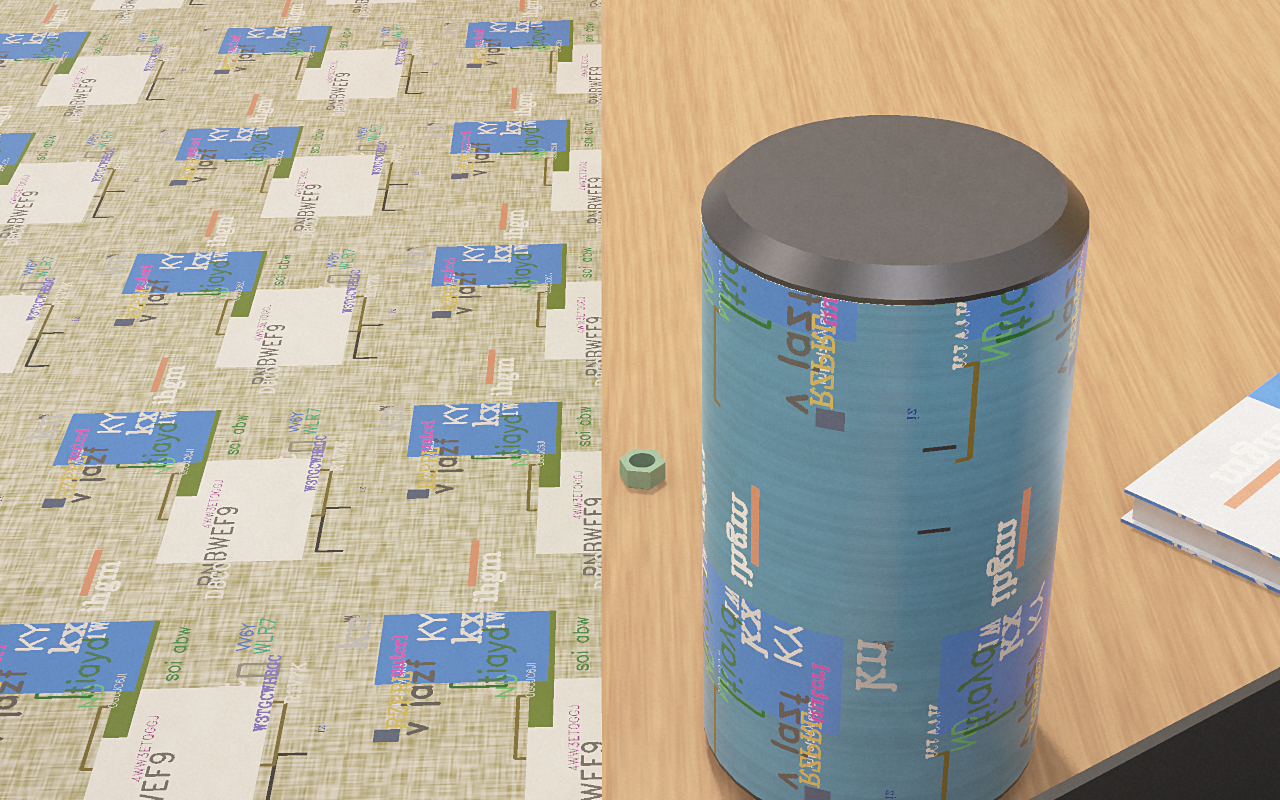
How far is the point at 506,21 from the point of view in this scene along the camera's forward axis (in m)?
2.952

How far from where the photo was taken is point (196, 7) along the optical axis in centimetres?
302.1

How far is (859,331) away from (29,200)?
2.303 m

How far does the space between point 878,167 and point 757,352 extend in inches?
1.64

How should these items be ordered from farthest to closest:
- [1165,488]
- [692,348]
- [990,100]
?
[990,100] > [692,348] > [1165,488]

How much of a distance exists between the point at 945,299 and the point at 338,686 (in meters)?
1.440

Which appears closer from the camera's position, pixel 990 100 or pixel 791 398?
pixel 791 398

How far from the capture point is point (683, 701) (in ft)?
1.411

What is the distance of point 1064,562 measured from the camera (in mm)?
468

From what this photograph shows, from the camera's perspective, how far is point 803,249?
33.7 centimetres

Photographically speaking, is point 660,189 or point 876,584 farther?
point 660,189

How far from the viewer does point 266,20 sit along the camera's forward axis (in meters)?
2.972

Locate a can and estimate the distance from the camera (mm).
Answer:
(883,454), 346 mm

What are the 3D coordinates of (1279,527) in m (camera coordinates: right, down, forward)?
(0.141, 0.028, 0.462)

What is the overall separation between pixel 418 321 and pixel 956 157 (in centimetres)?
188.8

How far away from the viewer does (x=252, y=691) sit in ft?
5.624

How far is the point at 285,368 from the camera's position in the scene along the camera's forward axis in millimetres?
2152

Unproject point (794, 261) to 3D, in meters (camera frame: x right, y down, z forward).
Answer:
(0.025, -0.022, 0.337)
